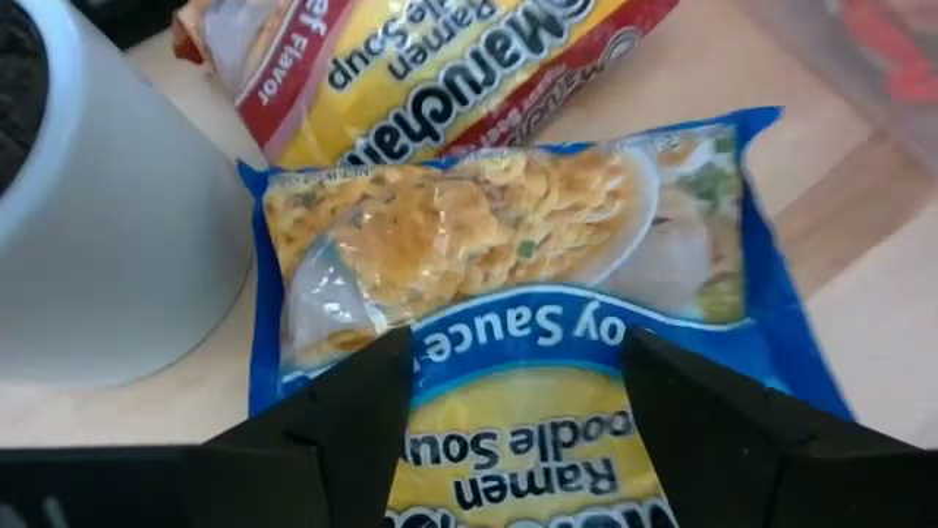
Q: Which is nearer the fingertip pads, the blue-and-yellow noodle packet at (529, 352) or the orange packet at (425, 66)?
A: Of the blue-and-yellow noodle packet at (529, 352) and the orange packet at (425, 66), the one closer to the gripper's fingertips is the blue-and-yellow noodle packet.
